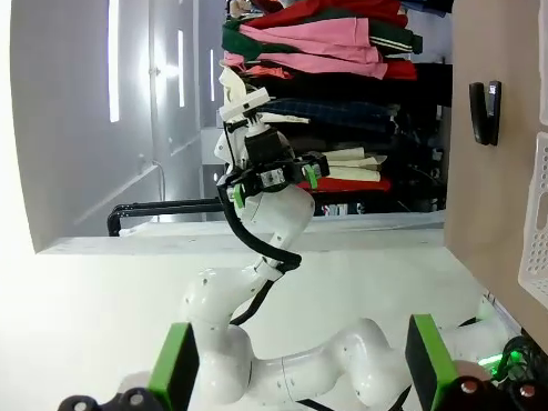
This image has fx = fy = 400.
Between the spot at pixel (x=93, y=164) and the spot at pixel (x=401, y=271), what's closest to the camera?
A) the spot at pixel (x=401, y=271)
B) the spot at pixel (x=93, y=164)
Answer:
A
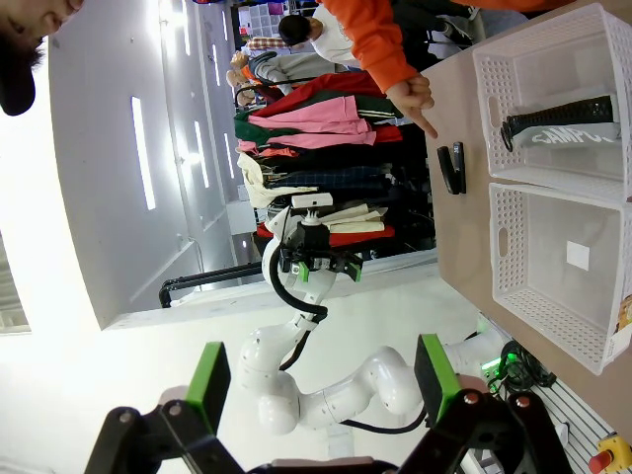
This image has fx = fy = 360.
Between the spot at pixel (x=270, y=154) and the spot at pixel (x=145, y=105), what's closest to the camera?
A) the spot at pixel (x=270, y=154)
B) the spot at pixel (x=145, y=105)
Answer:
A
